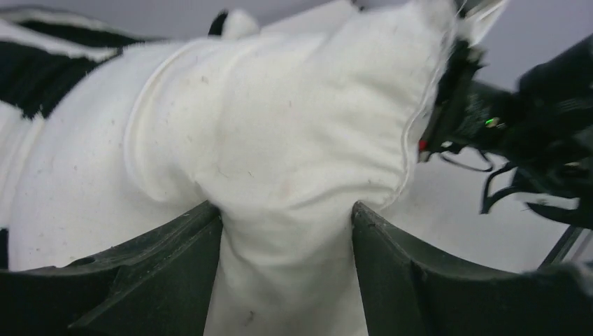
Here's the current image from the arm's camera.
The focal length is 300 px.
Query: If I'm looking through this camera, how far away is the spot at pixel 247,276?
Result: Roughly 136 millimetres
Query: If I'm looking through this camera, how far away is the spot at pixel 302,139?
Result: Roughly 132 millimetres
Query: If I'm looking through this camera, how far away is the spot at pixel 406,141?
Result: Roughly 139 millimetres
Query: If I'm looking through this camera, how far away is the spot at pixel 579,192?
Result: Roughly 239 millimetres
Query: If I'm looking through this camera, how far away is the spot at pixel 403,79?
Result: Roughly 133 millimetres
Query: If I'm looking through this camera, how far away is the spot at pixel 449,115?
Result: Roughly 228 millimetres
